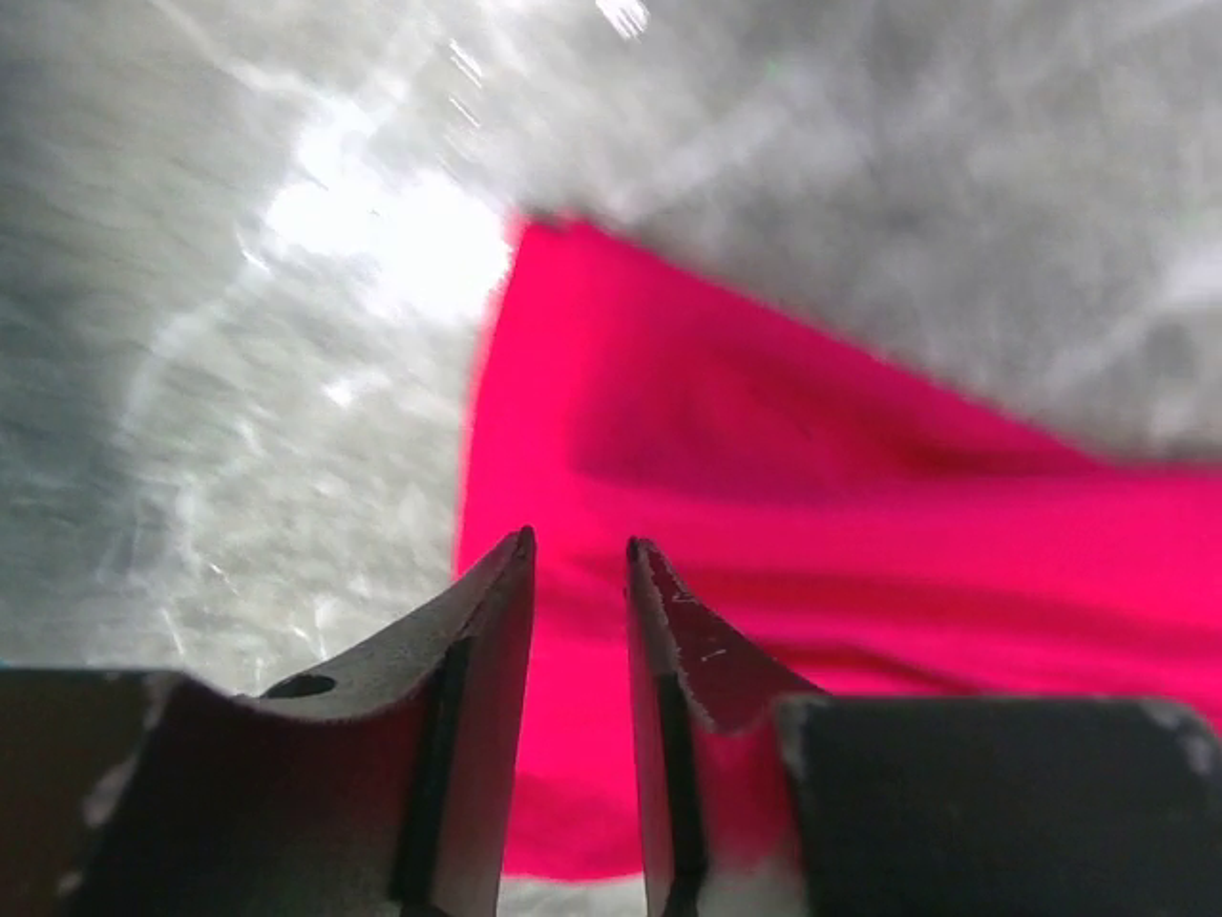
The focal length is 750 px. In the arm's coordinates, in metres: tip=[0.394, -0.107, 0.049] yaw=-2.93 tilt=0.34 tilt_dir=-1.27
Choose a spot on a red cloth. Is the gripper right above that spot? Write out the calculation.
Red cloth: pixel (902, 539)
Spot straight below the gripper: (590, 459)
Gap right in the picture: about 0.077 m
Gap up in the picture: about -0.019 m
Picture right, in the arm's axes = (cos(yaw), sin(yaw)) = (cos(-2.93), sin(-2.93)) = (-0.978, -0.210)
Picture up, in the arm's axes = (-sin(yaw), cos(yaw)) = (0.210, -0.978)
Move = gap right * picture right + gap up * picture up = 0.077 * (-0.978, -0.210) + (-0.019) * (0.210, -0.978) = (-0.079, 0.002) m
New position = tip + move = (0.394, -0.107) + (-0.079, 0.002) = (0.315, -0.105) m
Length of the move = sqrt((-0.079)^2 + 0.002^2) = 0.079 m
Lined up (within 0.02 m)? 0.079 >= 0.02, so no
